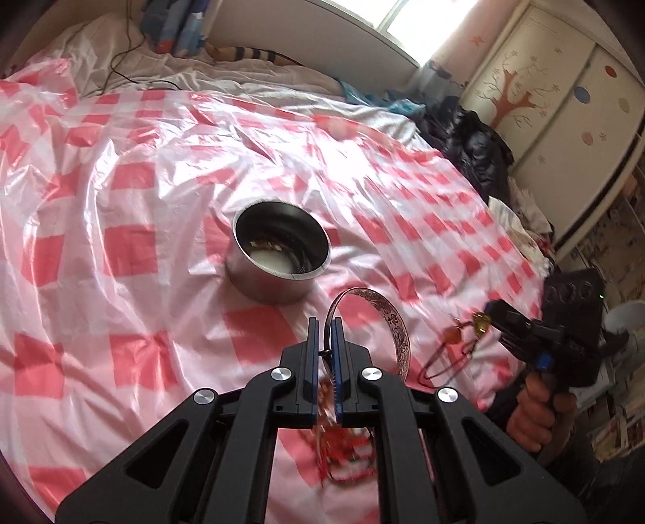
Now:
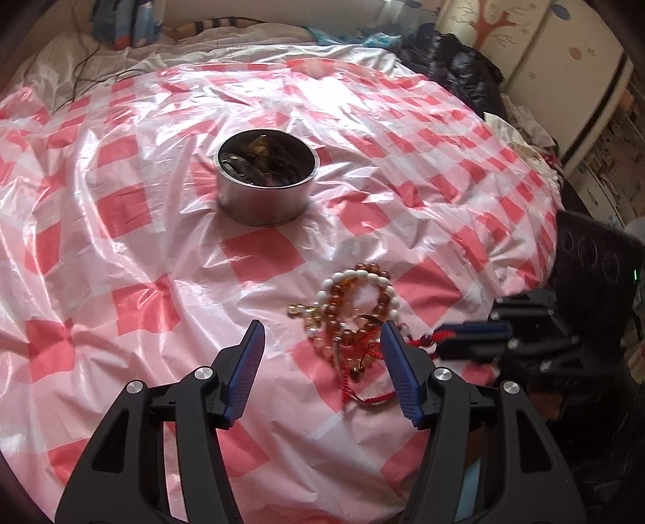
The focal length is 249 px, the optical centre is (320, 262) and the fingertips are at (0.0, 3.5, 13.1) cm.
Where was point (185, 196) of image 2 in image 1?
[194, 254]
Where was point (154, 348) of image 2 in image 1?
[149, 406]
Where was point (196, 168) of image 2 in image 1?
[209, 223]
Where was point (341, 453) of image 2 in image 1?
[311, 519]
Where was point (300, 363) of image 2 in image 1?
[285, 444]
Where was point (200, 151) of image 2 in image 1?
[216, 205]
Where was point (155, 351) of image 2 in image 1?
[150, 409]
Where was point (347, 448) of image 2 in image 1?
[316, 516]
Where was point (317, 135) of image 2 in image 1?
[330, 212]
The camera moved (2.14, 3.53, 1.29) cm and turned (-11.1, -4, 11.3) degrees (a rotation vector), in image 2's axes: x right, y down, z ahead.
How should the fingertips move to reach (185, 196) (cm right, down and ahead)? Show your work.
Match in image 1: (194, 254)
Lens distortion: too large to triangulate
Depth by eye ≈ 20.9 cm
Right of the camera ≈ -13.0 cm
Down from the camera ≈ -6.3 cm
From the fingertips = (right, down, depth) − fingertips = (-13.0, -6.3, 20.9) − (0.0, 3.5, 13.1) = (-13.0, -9.8, 7.8) cm
Is that point where the fingertips would close? no
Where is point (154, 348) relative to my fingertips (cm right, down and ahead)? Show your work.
Match in image 1: (149, 406)
Lens distortion: noticeable, but triangulation still works here
Corrected for the turn = (149, 406) rotated by (11.1, 4, -11.3) degrees = (210, 368)
Disparity in x = 210 − 154 = 56 px
Pixels from centre = 210 − 320 = -110 px
Depth = (focal length × move right − pixels from centre × move ahead) / disparity = (249 × 2.14 − (-110) × 1.29) / 56 = (532.86 − (-141.9)) / 56 = 674.76 / 56 = 12.0 cm
Right of the camera ≈ -10.1 cm
Down from the camera ≈ 5.3 cm
From the fingertips = (right, down, depth) − fingertips = (-10.1, 5.3, 12.0) − (0.0, 3.5, 13.1) = (-10.1, 1.8, -1.1) cm
Is that point where the fingertips would close? no
